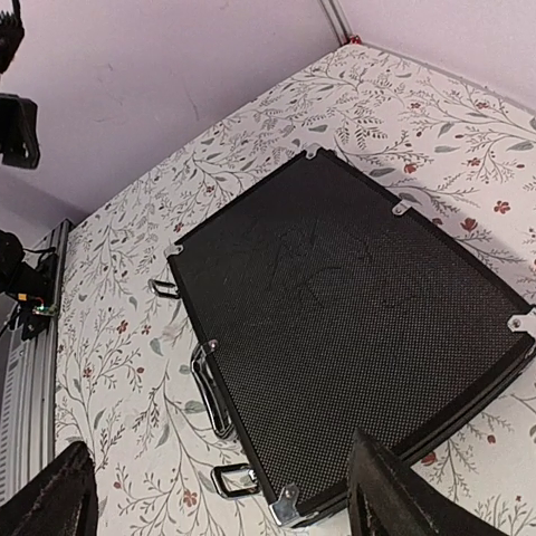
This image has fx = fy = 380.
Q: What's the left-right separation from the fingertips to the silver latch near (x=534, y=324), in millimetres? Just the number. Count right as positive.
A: +191
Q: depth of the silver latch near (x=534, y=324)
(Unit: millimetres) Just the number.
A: 173
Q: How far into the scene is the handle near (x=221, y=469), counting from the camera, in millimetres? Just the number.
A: 289
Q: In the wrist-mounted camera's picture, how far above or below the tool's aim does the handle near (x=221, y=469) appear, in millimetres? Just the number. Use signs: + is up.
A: -191
